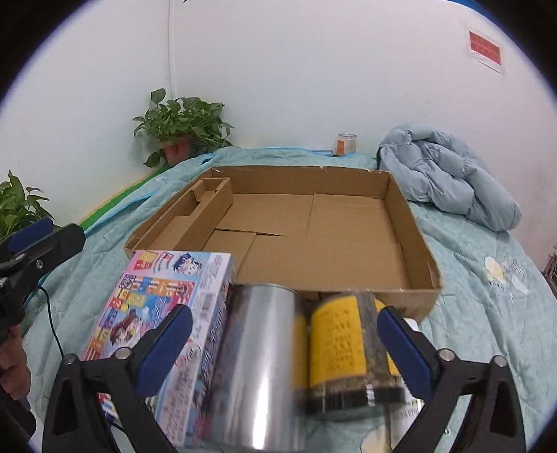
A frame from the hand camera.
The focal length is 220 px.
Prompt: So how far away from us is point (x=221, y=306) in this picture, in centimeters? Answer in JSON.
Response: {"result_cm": 19}

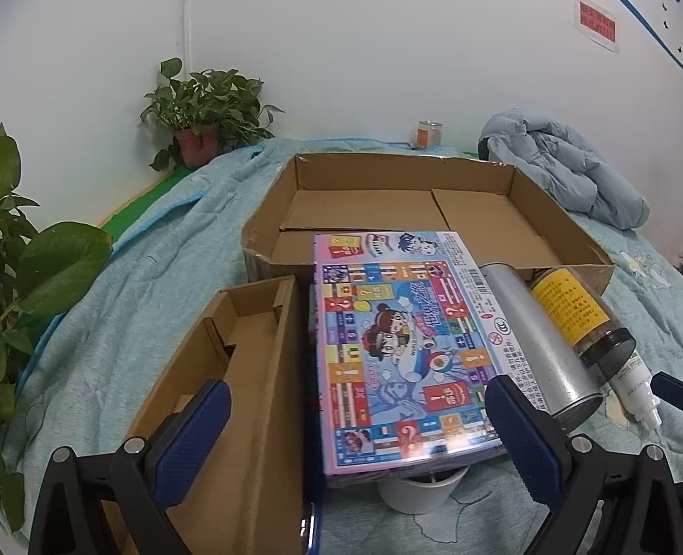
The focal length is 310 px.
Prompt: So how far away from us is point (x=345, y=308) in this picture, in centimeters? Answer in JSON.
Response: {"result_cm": 19}

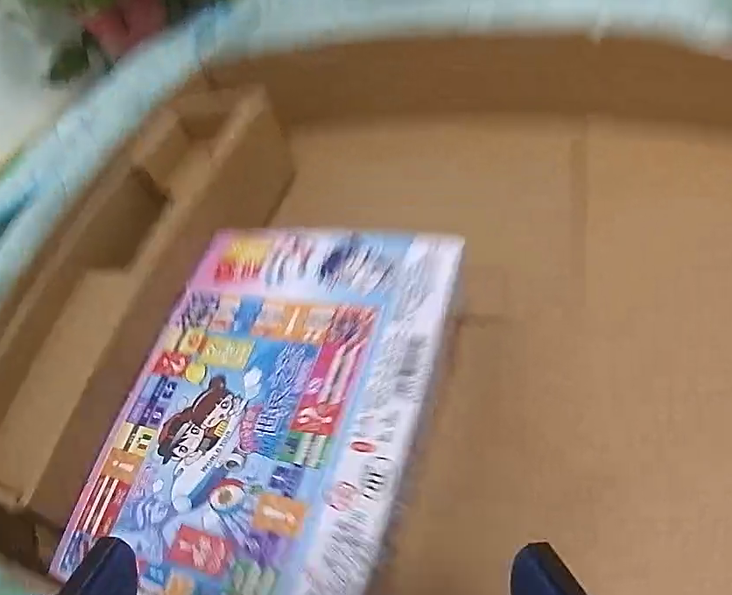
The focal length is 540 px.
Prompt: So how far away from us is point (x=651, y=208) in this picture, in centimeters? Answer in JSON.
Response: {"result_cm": 26}

